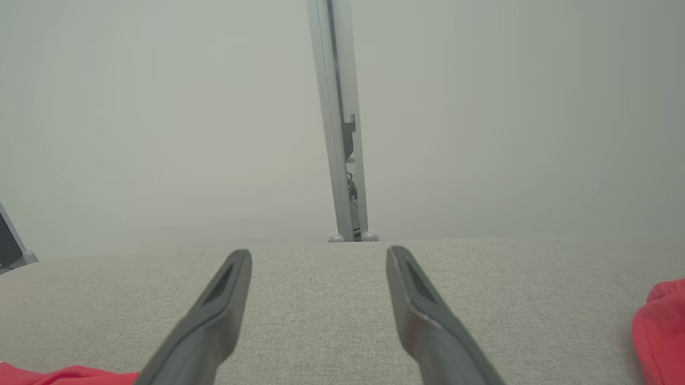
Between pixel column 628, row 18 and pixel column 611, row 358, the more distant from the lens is pixel column 628, row 18.
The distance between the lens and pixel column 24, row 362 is 0.272 m.
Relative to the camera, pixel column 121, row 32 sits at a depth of 0.676 m.
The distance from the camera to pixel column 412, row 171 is 0.707 m.
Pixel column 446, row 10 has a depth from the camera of 0.609 m.
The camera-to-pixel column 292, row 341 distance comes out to 0.269 m.
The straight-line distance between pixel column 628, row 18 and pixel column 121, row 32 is 0.913 m.
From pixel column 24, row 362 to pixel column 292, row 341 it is 0.264 m.
